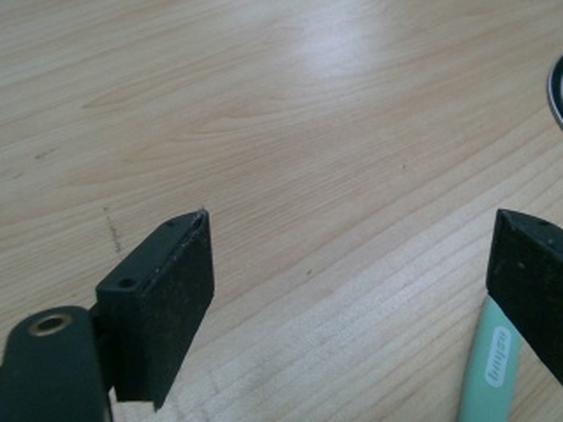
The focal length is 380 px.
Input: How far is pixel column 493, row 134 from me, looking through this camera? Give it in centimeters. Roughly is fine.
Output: The camera is 21 cm from pixel column 493, row 134.
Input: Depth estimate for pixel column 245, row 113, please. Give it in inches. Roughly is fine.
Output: Looks like 9 in.
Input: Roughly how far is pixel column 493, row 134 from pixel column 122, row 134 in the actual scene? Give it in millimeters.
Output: 218 mm
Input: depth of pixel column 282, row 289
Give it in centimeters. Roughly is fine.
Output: 17 cm or so.
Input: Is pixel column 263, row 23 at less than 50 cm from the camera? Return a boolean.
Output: True
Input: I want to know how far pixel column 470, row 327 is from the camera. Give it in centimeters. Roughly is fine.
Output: 16 cm, roughly.
